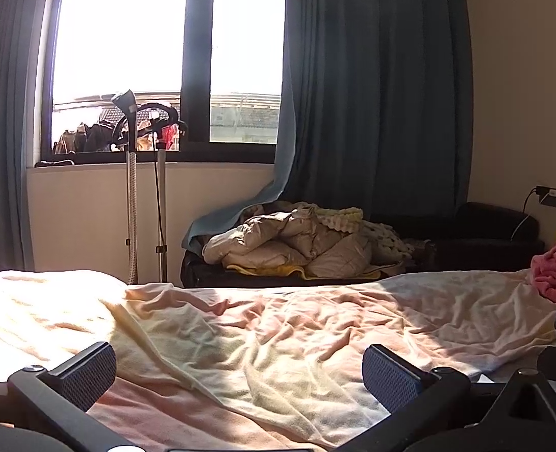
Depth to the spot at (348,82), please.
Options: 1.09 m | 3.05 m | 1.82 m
1.82 m
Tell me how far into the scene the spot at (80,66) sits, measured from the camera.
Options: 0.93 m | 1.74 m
1.74 m
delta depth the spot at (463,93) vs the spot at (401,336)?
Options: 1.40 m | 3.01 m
1.40 m
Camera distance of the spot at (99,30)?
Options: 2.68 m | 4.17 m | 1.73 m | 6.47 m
1.73 m
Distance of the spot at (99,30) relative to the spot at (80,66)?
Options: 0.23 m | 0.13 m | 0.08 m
0.23 m
